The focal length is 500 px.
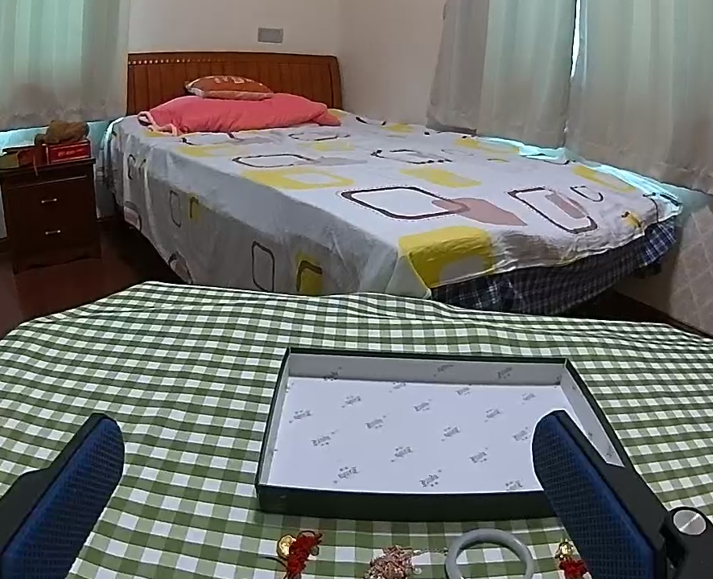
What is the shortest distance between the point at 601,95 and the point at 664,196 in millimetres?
473

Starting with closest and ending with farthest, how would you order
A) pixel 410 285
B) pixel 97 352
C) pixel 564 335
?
pixel 97 352 → pixel 564 335 → pixel 410 285

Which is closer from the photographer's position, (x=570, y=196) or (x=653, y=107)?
(x=570, y=196)

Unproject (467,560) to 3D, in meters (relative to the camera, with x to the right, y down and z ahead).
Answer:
(0.089, 0.211, 0.340)

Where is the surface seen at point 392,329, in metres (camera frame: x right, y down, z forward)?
(0.049, 0.054, 0.672)

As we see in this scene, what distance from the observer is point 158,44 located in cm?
230.3

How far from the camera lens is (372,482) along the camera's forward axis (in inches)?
16.28

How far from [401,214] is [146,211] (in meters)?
1.246

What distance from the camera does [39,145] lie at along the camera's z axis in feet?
6.146

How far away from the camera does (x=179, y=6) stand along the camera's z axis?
2.296 metres

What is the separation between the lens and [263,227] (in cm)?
108.0

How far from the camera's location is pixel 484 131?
2179mm

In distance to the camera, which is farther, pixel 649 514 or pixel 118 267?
pixel 118 267

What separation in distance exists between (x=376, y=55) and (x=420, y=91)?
0.443 meters

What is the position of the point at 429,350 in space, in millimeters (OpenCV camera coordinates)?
(94, 78, 634)

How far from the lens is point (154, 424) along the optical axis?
456 mm

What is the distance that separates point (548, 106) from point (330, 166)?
1.132 metres

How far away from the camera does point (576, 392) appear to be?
0.521 metres

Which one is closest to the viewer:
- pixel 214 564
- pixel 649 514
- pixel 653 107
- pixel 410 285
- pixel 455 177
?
pixel 649 514

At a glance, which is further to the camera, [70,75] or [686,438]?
[70,75]

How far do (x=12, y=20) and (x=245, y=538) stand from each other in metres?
2.474

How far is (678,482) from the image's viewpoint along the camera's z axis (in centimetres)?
40.4

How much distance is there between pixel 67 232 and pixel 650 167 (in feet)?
8.163
